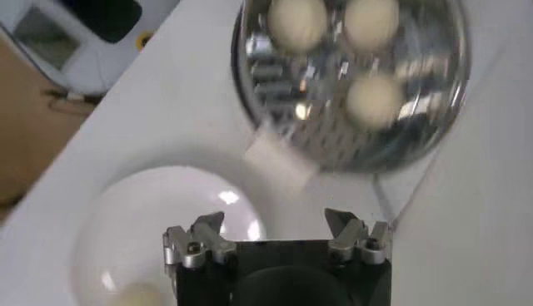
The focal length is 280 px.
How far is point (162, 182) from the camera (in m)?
0.457
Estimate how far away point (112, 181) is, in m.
0.453
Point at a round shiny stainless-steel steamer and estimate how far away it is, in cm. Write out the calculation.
Position in the image: (295, 86)
Edges: (240, 86), (465, 86)
Size in the image = 465 - 240 = 225 px
Real size ≈ 27.8 cm
Depth = focal length × real size / size in the image = 280 × 27.8 / 225 = 34.6 cm
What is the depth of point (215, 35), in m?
0.485
